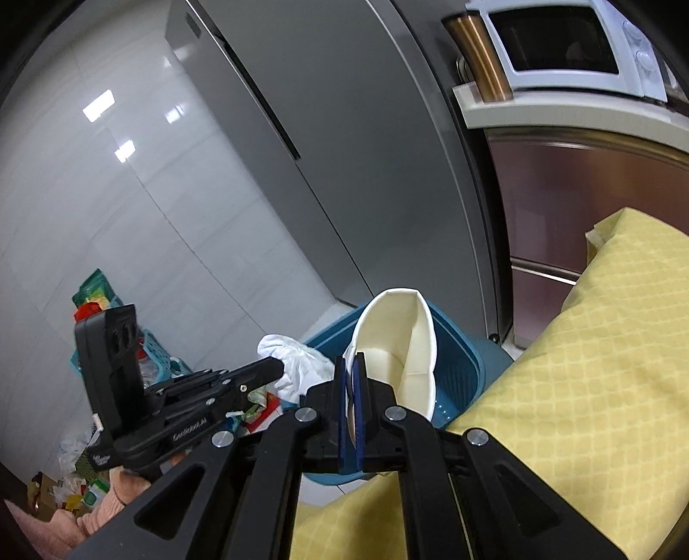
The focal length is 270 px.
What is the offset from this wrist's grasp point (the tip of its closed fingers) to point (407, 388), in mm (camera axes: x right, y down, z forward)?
(34, 15, 13)

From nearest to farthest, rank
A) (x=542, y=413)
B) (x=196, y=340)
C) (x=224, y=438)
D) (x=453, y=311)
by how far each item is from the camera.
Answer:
(x=224, y=438)
(x=542, y=413)
(x=453, y=311)
(x=196, y=340)

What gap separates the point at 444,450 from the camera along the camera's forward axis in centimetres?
6.8

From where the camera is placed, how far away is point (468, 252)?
0.539m

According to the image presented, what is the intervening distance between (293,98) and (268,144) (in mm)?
268

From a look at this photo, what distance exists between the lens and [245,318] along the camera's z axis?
1.187 m

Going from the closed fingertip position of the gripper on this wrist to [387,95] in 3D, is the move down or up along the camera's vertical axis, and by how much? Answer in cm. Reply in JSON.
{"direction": "up", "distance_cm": 40.6}

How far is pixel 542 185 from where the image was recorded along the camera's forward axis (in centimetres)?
36.8

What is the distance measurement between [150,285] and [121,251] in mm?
203

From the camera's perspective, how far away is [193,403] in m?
0.134

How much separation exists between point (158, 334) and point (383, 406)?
121.4 cm

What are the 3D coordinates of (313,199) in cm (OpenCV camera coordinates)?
(-11.0, -33.0, 83.6)

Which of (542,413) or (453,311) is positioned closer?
(542,413)

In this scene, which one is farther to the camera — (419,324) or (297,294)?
(297,294)

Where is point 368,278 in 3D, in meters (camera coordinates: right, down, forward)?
(0.083, -0.071, 0.981)

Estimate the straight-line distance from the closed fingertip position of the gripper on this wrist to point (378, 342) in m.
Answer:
0.031

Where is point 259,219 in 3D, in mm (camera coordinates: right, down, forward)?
(-388, -352, 1110)

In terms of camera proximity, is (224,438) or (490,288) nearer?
(224,438)

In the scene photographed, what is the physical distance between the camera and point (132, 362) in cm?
13.8

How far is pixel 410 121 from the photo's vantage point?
0.393 meters

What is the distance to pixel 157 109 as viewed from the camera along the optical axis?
27.05 inches

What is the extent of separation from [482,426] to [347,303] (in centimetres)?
122.1

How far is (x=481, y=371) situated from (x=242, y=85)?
93.5 centimetres

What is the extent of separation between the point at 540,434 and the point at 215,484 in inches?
5.87

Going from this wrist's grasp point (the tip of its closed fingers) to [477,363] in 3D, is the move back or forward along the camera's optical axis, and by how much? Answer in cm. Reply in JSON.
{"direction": "forward", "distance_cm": 7.4}

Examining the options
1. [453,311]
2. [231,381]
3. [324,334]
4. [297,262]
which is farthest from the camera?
[297,262]

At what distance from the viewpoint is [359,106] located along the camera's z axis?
43.5cm
